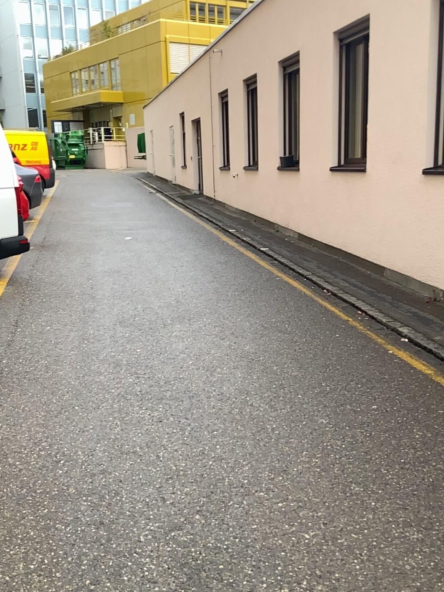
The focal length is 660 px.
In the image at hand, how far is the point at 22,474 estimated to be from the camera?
10.3 feet

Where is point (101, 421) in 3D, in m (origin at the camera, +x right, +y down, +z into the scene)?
(-0.68, 0.71, 3.76)

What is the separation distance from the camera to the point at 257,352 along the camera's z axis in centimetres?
496

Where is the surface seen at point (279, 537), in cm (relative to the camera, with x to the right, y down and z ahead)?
(23, 97, 265)

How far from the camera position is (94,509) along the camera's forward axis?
9.38ft

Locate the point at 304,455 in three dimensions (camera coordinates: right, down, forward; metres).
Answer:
(0.42, 0.81, 3.36)

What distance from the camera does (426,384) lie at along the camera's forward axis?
4.37m

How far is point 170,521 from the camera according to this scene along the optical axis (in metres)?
2.77

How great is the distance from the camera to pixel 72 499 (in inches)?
115

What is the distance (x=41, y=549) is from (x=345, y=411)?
6.46ft

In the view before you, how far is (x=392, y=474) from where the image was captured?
316cm

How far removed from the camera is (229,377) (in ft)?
14.6

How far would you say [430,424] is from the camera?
147 inches

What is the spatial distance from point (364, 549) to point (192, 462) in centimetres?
102
